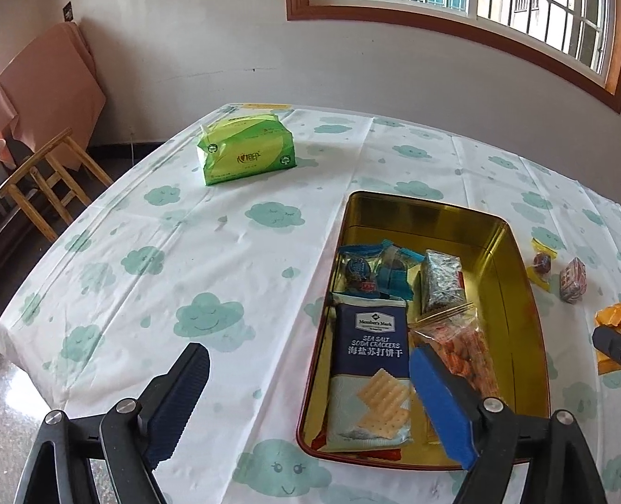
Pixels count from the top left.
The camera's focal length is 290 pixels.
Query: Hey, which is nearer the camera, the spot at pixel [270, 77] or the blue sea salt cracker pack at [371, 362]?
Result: I'd say the blue sea salt cracker pack at [371, 362].
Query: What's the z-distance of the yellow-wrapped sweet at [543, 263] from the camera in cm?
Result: Looks like 24.9 centimetres.
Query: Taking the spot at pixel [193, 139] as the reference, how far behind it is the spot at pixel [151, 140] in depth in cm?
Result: That's about 114.9 centimetres.
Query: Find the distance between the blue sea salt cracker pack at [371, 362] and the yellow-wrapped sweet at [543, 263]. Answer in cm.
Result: About 24.7 centimetres apart.
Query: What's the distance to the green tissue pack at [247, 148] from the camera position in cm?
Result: About 36.6 centimetres.
